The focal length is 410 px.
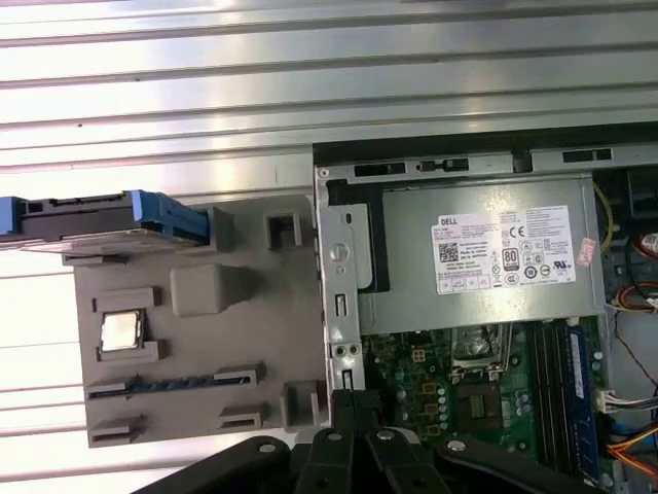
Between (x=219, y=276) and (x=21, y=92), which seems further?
(x=21, y=92)

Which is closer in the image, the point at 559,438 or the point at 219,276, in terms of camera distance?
the point at 219,276

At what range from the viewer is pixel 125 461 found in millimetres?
367

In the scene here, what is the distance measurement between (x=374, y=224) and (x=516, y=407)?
25.6 centimetres

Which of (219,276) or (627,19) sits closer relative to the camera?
(219,276)

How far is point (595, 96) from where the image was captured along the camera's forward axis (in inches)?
15.53

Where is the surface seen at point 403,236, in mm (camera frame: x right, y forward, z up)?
(41, 221, 8)

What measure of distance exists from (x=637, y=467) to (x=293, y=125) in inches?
16.04

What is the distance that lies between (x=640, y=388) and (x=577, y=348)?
10.4 cm

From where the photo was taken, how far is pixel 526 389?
359 mm

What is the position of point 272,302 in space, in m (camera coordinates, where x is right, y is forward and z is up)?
(-0.048, 0.369, -0.045)

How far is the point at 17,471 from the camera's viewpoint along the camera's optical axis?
0.36 meters

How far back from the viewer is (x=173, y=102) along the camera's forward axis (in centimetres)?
38.2

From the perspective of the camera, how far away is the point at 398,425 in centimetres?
35.3

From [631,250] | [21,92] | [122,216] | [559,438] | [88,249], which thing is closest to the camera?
[122,216]

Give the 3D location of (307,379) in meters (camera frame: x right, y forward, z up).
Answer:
(-0.017, 0.365, -0.114)

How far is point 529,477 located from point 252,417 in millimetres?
284

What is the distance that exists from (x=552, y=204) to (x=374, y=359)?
0.635ft

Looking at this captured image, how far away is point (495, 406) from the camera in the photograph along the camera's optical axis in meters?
0.36

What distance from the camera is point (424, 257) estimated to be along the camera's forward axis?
0.22 m

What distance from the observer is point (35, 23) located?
38.3 cm

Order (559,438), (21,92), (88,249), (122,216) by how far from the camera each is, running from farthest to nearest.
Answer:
(21,92) > (559,438) > (88,249) > (122,216)

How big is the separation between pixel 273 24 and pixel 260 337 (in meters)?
0.29
